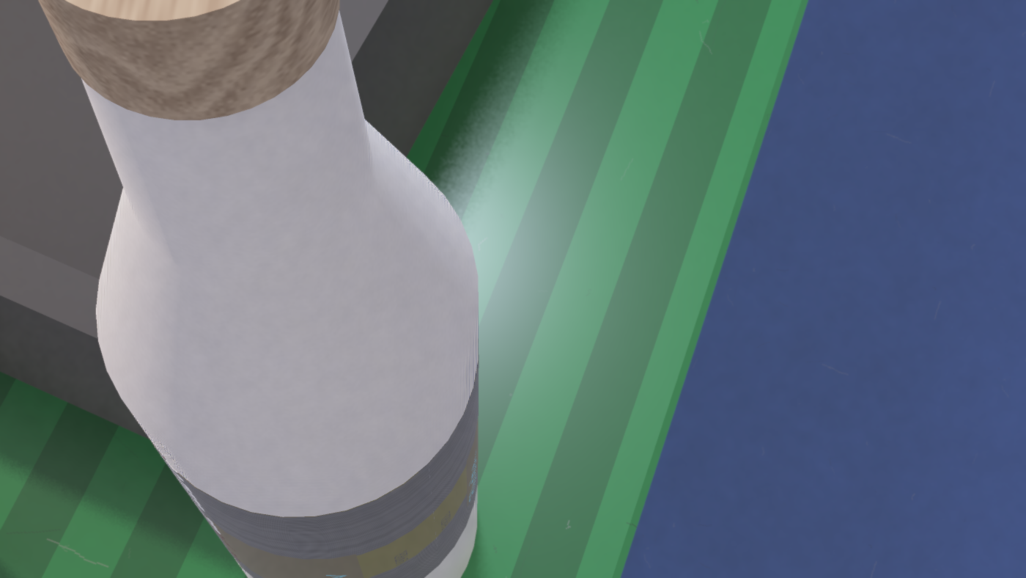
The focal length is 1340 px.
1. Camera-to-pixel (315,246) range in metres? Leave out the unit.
0.168
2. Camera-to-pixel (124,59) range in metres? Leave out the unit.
0.127
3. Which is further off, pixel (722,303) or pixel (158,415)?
pixel (722,303)
